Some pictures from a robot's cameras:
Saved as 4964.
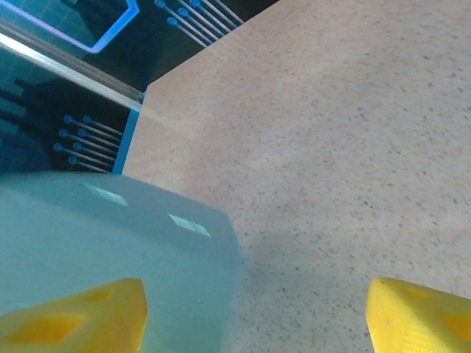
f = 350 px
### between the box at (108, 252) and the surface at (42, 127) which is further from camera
surface at (42, 127)

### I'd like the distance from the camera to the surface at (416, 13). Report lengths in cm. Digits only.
34.7

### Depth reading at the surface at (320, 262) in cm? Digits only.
33.7

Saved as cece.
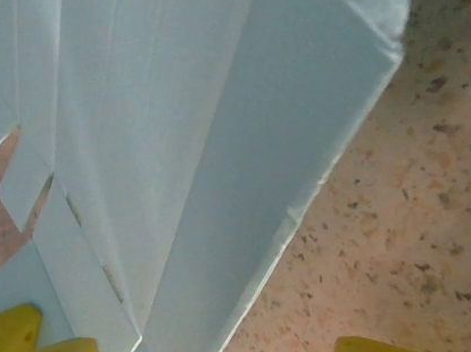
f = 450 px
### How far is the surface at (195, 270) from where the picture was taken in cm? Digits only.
13.0

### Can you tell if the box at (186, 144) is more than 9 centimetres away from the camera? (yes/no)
Yes

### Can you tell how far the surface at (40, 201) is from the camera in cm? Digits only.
23.7

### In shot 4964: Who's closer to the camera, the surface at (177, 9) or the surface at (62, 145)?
surface at (177, 9)

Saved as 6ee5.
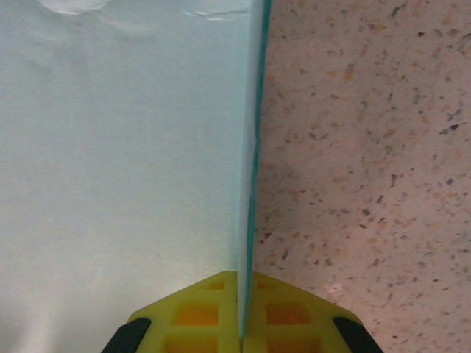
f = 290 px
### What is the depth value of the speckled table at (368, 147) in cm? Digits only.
10.4

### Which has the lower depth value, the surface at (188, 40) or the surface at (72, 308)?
surface at (188, 40)

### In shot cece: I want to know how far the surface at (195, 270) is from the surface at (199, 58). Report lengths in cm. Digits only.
6.0

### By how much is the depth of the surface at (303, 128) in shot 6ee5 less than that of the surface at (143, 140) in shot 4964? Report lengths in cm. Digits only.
68.1

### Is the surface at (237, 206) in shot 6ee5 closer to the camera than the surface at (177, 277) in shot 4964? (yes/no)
Yes

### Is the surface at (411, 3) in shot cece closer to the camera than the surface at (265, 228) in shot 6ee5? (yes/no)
Yes

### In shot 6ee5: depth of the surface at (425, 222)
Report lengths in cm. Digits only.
11.2

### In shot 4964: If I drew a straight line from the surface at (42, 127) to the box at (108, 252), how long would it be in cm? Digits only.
78.8

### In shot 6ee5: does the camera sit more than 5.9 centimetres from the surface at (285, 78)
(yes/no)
Yes

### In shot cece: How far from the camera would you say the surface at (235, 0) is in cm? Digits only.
9.8

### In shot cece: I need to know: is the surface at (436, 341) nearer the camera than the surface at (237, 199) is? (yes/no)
Yes

